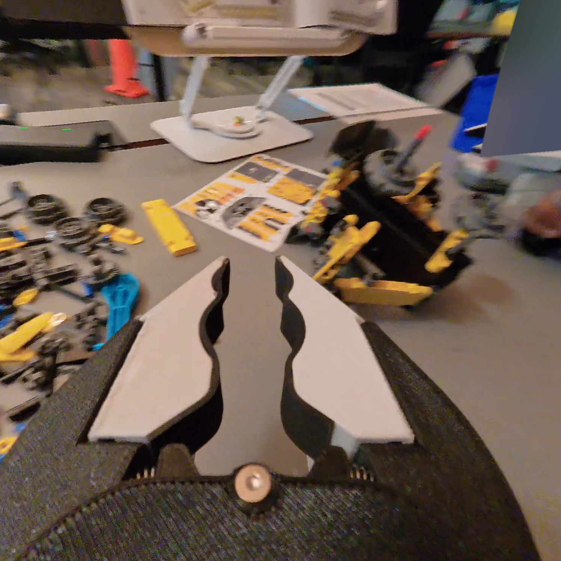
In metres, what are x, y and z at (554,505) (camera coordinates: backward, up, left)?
(-0.178, -0.127, -0.152)

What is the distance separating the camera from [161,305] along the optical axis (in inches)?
3.86

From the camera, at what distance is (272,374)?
20.8 cm

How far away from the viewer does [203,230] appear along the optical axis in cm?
31.1

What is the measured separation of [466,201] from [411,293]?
72 millimetres

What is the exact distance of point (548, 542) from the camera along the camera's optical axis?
165mm

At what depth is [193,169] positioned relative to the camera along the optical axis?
0.398 meters

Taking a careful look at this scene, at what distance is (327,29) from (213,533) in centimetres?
49.1

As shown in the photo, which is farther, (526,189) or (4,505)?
(526,189)

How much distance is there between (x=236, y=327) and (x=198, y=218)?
5.87 inches

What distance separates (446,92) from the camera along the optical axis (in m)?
2.756

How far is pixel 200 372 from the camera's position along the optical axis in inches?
2.96

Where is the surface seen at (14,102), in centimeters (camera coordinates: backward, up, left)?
(-225.8, 137.5, 207.6)

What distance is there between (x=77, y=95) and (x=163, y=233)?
318.4 cm

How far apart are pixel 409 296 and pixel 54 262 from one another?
0.965ft

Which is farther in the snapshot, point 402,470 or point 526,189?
point 526,189

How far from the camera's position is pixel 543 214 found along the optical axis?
0.324 meters

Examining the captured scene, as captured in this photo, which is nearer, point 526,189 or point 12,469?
point 12,469

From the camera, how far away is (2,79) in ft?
8.510

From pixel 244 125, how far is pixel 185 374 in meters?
0.502

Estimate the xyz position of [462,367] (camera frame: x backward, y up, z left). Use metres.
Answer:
(-0.238, -0.066, -0.135)
